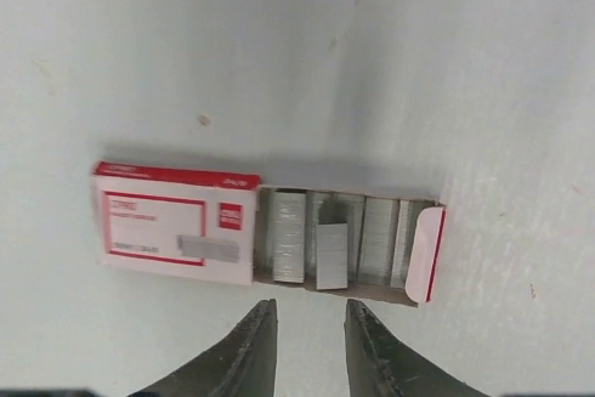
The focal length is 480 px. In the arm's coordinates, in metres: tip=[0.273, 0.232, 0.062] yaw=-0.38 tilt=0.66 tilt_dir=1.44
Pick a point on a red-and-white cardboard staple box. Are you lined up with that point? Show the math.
Red-and-white cardboard staple box: at (175, 223)
Spot straight below the gripper: (329, 276)
Gap right in the image ~ -0.061 m
Gap up in the image ~ 0.020 m
Image right, in the arm's axes = (cos(yaw), sin(yaw)) = (cos(-0.38), sin(-0.38)) = (0.929, -0.371)
Image up, in the arm's axes = (-sin(yaw), cos(yaw)) = (0.371, 0.929)
Move = gap right * image right + gap up * image up = -0.061 * (0.929, -0.371) + 0.020 * (0.371, 0.929) = (-0.049, 0.041) m
Target = tip + move = (0.273, 0.232) + (-0.049, 0.041) = (0.224, 0.273) m
Distance to move = sqrt((-0.049)**2 + 0.041**2) = 0.064 m
Lined up (within 0.02 m)? 0.064 >= 0.02, so no
